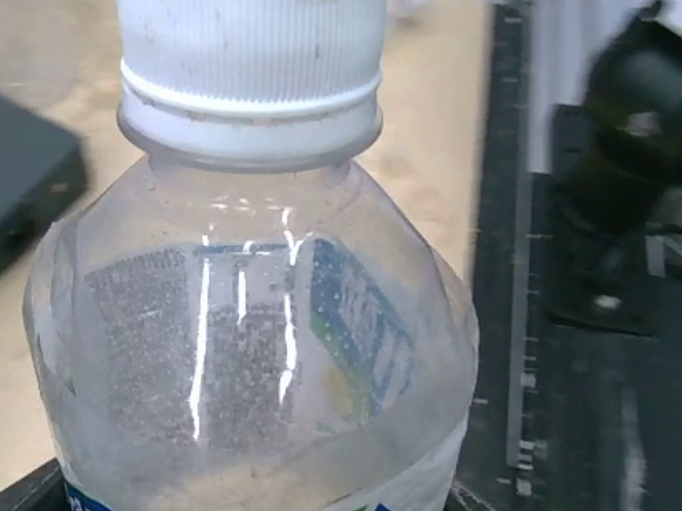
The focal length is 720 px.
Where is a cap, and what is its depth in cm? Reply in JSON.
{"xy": [249, 30], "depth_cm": 7.0}
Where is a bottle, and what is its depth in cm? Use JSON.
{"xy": [249, 309], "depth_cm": 8.7}
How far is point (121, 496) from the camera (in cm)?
9.1
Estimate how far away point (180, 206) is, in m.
0.086
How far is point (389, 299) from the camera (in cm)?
9.4
